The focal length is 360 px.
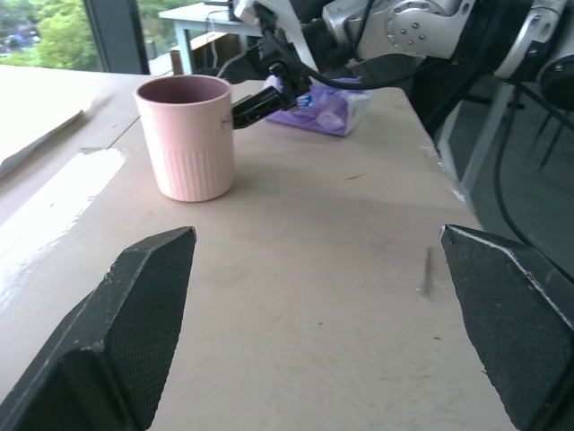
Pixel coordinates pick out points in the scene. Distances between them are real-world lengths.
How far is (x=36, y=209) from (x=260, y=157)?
22.8 centimetres

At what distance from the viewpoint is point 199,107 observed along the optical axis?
281 mm

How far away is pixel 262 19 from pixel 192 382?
0.906ft

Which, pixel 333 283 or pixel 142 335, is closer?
pixel 142 335

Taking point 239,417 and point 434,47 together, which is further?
point 434,47

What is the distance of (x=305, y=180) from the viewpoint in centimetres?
36.8

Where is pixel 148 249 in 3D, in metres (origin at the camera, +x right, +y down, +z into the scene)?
(-0.030, 0.007, 0.076)

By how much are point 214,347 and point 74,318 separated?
0.528ft

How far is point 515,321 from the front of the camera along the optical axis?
7.1 cm

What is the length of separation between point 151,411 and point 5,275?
0.265 m

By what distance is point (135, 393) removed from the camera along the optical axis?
0.214 ft

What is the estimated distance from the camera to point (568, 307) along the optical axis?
0.061 meters

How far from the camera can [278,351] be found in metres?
0.211

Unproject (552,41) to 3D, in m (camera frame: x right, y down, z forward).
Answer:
(0.200, -0.133, 0.261)

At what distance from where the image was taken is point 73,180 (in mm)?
367

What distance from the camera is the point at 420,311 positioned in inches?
9.47

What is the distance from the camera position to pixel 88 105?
51.8 cm

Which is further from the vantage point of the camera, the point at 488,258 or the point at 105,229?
the point at 105,229

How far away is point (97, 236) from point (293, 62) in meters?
0.226

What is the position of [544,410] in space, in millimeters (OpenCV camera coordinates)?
(47, 35, 63)

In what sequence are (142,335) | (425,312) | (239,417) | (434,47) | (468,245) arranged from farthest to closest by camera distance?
(434,47)
(425,312)
(239,417)
(468,245)
(142,335)

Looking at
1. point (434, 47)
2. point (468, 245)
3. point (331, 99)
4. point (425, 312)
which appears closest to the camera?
point (468, 245)

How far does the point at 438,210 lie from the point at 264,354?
21.9 cm
